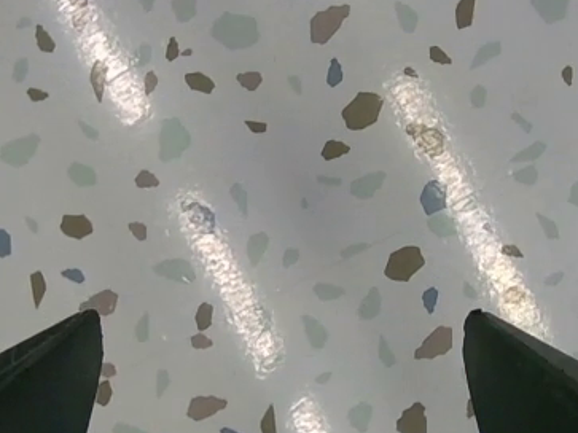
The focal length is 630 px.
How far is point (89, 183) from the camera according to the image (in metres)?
0.297

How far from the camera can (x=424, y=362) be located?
0.951 ft

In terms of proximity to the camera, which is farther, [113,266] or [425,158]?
[113,266]

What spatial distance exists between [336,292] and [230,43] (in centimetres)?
12.2

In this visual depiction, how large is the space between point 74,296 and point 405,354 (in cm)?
16.2

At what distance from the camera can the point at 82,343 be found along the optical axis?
0.133 meters

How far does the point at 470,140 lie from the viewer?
27.6 cm

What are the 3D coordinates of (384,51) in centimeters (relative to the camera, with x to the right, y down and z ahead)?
(4.1, -7.1, 27.6)

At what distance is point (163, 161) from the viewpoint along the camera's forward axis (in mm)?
292

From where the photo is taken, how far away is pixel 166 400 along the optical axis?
0.306 metres

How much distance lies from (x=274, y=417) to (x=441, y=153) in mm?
148

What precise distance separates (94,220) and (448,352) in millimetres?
178

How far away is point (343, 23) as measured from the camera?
27.6 centimetres

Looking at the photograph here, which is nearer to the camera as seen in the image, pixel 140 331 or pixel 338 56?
pixel 338 56

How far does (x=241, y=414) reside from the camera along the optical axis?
30.3 cm

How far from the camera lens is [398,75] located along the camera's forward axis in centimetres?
27.6

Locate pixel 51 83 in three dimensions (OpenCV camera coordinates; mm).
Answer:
(-110, -61, 293)

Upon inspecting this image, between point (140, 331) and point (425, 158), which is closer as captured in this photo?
point (425, 158)

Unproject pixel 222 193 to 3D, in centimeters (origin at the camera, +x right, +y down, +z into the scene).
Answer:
(-3.1, -1.0, 29.0)

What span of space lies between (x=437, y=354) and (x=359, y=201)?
0.263ft

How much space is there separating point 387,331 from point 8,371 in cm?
21.2
